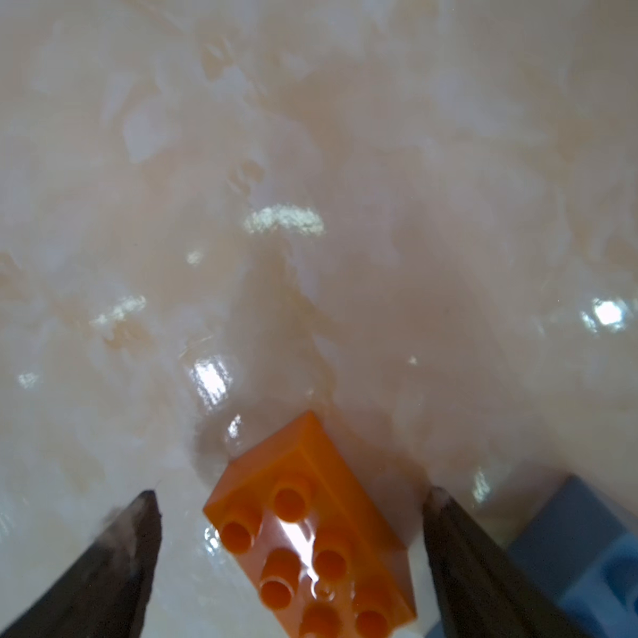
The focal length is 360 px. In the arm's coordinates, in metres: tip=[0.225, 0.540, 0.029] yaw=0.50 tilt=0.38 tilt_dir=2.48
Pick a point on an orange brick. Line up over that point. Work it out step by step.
Orange brick: at (315, 546)
Where the gripper would land: (286, 517)
Error right in the image: about 0.009 m
Error up in the image: about 0.002 m
Image right, in the arm's axes = (cos(yaw), sin(yaw)) = (cos(0.50), sin(0.50)) = (0.878, 0.479)
Image up, in the arm's axes = (-sin(yaw), cos(yaw)) = (-0.479, 0.878)
Move = error right * image right + error up * image up = 0.009 * (0.878, 0.479) + 0.002 * (-0.479, 0.878) = (0.007, 0.006) m
Target = tip + move = (0.225, 0.540) + (0.007, 0.006) = (0.232, 0.546) m
Distance to move = sqrt(0.007^2 + 0.006^2) = 0.009 m
Already lined up (within 0.02 m)? 0.009 < 0.02, so yes
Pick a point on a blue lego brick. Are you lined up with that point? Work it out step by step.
Blue lego brick: at (620, 579)
Where the gripper would land: (286, 517)
Error right in the image: about 0.073 m
Error up in the image: about 0.001 m
Image right, in the arm's axes = (cos(yaw), sin(yaw)) = (cos(0.50), sin(0.50)) = (0.878, 0.479)
Image up, in the arm's axes = (-sin(yaw), cos(yaw)) = (-0.479, 0.878)
Move = error right * image right + error up * image up = 0.073 * (0.878, 0.479) + 0.001 * (-0.479, 0.878) = (0.064, 0.036) m
Target = tip + move = (0.225, 0.540) + (0.064, 0.036) = (0.289, 0.576) m
Distance to move = sqrt(0.064^2 + 0.036^2) = 0.073 m
Lined up (within 0.02 m)? 0.073 >= 0.02, so no
